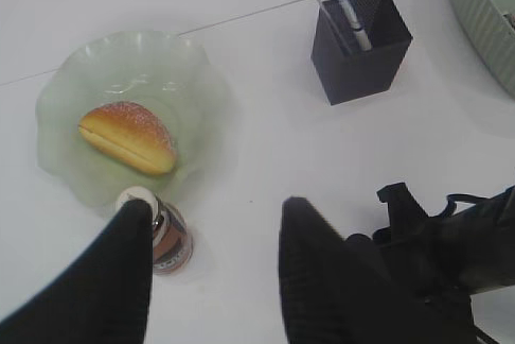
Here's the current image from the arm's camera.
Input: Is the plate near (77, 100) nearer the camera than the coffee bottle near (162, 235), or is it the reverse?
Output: The coffee bottle, I think.
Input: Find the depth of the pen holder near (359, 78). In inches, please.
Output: 22.2 in from the camera.
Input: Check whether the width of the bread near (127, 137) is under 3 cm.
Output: No.
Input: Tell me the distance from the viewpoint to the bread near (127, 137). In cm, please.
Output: That's 54.8 cm.
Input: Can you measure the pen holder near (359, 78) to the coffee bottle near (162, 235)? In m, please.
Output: About 0.274 m, straight-line.
